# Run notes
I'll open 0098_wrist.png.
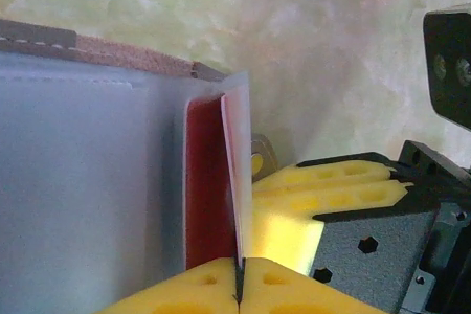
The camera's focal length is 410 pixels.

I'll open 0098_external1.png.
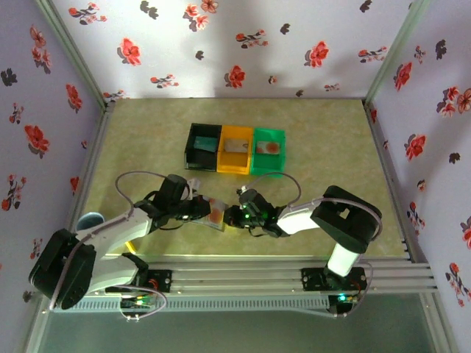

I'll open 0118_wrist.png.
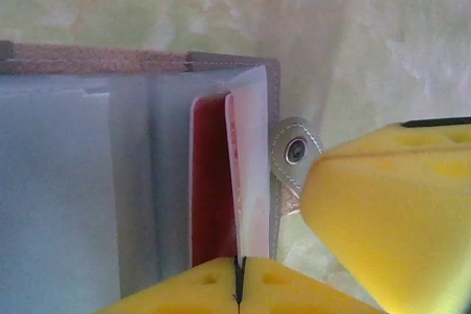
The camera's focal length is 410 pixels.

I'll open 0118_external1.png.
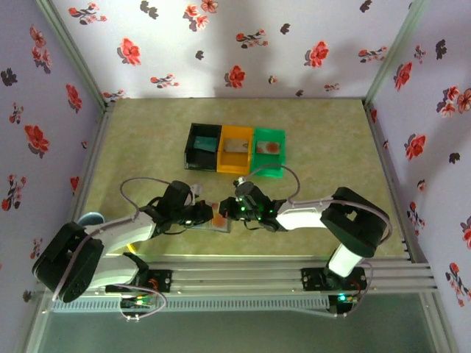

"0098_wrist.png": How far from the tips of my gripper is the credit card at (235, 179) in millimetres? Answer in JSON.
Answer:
{"estimate_mm": 20}
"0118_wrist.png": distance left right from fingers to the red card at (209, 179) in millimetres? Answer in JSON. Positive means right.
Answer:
{"right_mm": -9}
